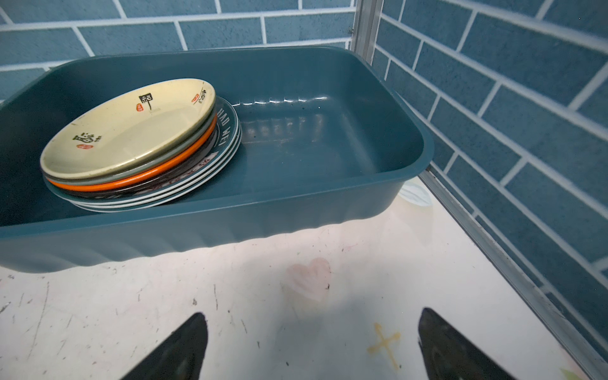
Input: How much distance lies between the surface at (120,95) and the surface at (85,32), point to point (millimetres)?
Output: Roughly 109 millimetres
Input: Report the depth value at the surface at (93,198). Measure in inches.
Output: Roughly 7.2 inches
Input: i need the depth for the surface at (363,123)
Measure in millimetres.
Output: Roughly 269 millimetres
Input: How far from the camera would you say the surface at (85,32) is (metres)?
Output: Roughly 0.296 metres
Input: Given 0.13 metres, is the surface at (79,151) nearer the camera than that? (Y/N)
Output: N
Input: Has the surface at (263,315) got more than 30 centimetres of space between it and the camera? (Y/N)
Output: N
